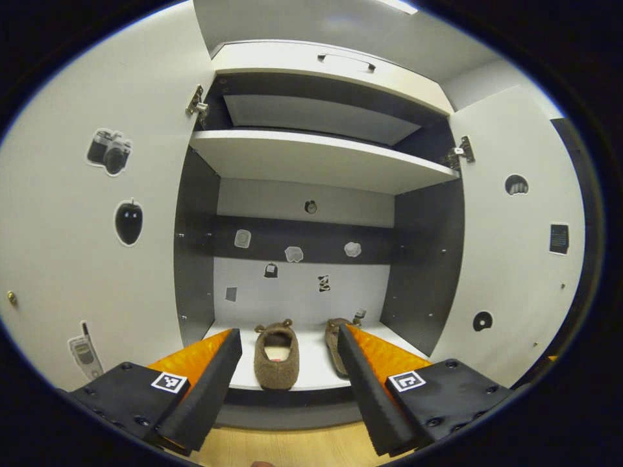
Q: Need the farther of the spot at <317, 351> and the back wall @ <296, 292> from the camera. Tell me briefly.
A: The back wall @ <296, 292>.
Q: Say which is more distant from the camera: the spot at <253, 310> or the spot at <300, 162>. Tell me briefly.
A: The farther one is the spot at <253, 310>.
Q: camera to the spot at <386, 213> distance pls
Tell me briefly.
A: Its depth is about 24.0in.
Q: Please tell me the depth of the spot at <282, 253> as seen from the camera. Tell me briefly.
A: Looks like 22.1in.
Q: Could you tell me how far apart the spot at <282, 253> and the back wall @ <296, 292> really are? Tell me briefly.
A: Somewhere around 5.2in.
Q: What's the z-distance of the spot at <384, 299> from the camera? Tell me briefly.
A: The spot at <384, 299> sits about 23.9in away.
